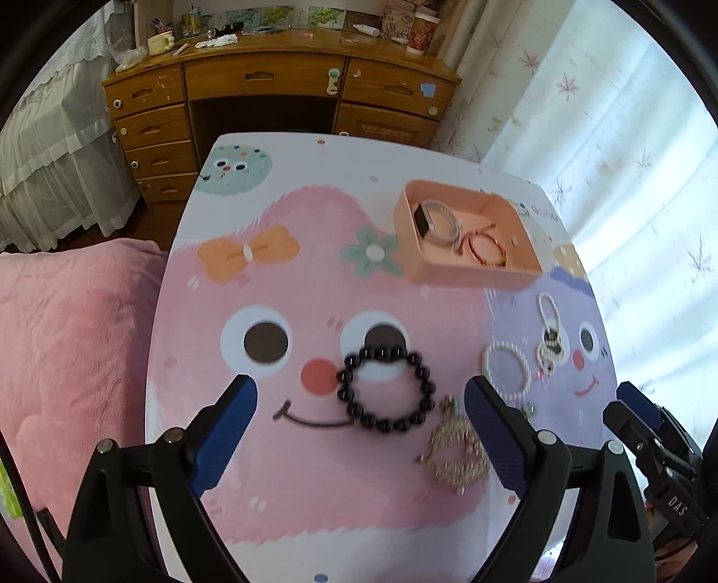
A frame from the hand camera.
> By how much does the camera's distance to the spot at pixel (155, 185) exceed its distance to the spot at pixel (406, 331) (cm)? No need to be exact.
57
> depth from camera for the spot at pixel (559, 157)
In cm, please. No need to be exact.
42
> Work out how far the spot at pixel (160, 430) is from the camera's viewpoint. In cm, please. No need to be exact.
18
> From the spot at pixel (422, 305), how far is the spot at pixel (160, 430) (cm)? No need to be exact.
29
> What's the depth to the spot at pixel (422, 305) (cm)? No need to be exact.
29
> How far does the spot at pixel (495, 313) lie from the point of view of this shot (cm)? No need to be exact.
31
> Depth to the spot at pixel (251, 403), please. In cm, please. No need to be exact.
10
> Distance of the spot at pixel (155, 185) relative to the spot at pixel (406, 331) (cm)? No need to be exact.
118
